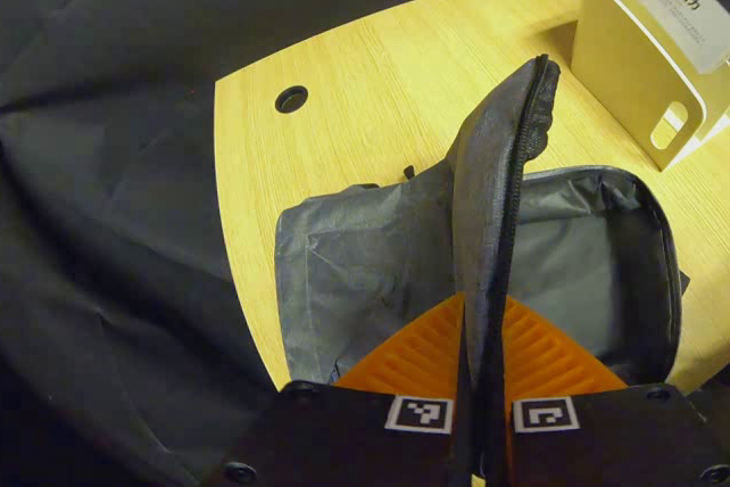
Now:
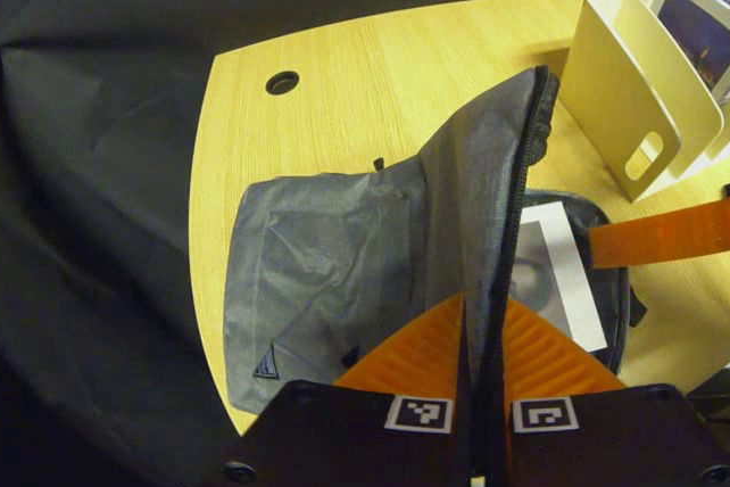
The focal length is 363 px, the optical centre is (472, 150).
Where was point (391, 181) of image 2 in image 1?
[423, 189]
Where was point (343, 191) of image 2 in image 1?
[377, 205]
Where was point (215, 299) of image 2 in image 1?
[271, 328]
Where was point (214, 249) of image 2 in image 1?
[260, 279]
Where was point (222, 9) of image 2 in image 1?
[214, 34]
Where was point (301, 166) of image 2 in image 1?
[330, 182]
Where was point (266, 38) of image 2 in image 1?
[264, 55]
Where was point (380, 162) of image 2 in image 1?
[410, 170]
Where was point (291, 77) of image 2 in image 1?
[299, 92]
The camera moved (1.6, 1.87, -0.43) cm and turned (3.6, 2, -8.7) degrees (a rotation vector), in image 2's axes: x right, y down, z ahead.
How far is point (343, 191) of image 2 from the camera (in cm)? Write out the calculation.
Same point in image 1: (377, 205)
Lens distortion: too large to triangulate
Depth ≈ 35.8 cm
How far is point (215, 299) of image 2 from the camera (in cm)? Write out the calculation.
Same point in image 1: (271, 328)
Lens distortion: too large to triangulate
Depth ≈ 29.6 cm
